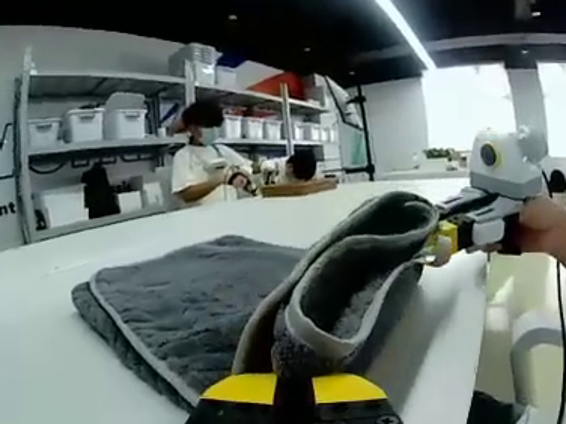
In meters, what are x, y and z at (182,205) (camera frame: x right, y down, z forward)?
(-0.591, -0.043, 1.823)

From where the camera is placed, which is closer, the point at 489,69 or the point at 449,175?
the point at 449,175

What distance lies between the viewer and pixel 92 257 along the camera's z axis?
53.6 centimetres

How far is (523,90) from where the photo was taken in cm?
414.5

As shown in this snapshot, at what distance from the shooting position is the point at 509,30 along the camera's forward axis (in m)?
3.347

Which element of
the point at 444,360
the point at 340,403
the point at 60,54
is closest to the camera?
the point at 340,403

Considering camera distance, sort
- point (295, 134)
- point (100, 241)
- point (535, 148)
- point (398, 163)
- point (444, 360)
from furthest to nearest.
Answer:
point (398, 163)
point (295, 134)
point (100, 241)
point (535, 148)
point (444, 360)

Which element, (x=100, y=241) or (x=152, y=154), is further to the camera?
(x=152, y=154)

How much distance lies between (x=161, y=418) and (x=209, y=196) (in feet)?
5.278

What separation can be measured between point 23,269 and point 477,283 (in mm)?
734

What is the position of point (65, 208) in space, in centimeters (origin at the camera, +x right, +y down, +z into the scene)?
(-159.2, -4.6, 194.1)

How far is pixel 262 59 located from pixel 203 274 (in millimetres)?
4477

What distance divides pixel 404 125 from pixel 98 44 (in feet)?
15.907

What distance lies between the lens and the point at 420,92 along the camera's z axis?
5.023 m

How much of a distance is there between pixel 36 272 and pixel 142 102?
2.194 metres

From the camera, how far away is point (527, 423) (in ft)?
0.611

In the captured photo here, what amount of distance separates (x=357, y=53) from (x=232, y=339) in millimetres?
5356

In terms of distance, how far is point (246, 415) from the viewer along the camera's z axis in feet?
0.241

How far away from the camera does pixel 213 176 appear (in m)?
1.747

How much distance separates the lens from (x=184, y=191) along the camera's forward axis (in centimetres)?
168.3

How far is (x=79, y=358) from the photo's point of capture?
0.608 feet

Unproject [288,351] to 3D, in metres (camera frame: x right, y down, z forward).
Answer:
(0.002, 0.047, 0.101)

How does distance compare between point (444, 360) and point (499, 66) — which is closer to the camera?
point (444, 360)
